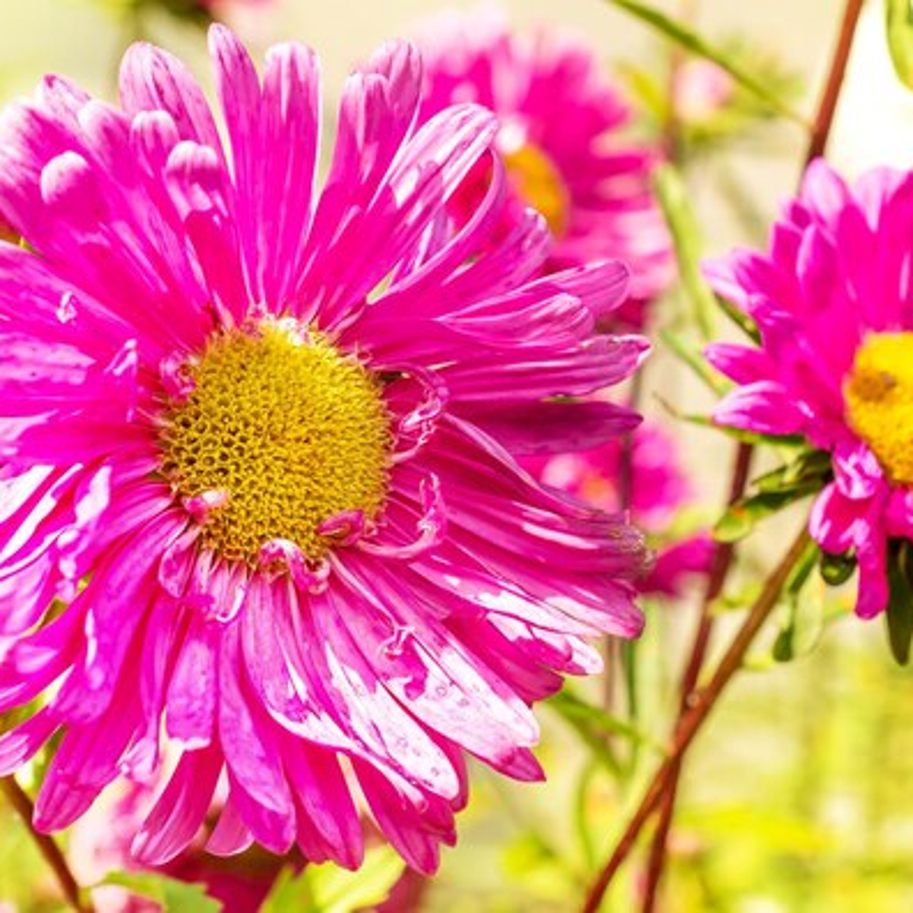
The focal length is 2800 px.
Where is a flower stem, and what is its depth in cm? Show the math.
Location: (692, 678)
Opposite edges: (646, 909), (743, 443)
Apparent size = √((743 − 646)² + (909 − 443)²) = 476 px
Actual size ≈ 6.1 cm
Distance from the camera = focal length × actual size ÷ apparent size = 2800 × 6.1 ÷ 476 = 35.9 cm
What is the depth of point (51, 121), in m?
0.26
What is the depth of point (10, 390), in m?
0.26
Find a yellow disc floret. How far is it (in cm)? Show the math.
Location: (277, 439)
Opposite edges: (229, 559), (317, 335)
Apparent size = √((317 − 229)² + (559 − 335)²) = 241 px
Actual size ≈ 2.5 cm
Distance from the camera = focal length × actual size ÷ apparent size = 2800 × 2.5 ÷ 241 = 29.0 cm
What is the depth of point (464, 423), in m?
0.28
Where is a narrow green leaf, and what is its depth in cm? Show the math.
Location: (685, 247)
Opposite edges: (665, 167), (711, 340)
Apparent size = √((711 − 665)² + (340 − 167)²) = 179 px
Actual size ≈ 2.3 cm
Distance from the camera = focal length × actual size ÷ apparent size = 2800 × 2.3 ÷ 179 = 36.0 cm
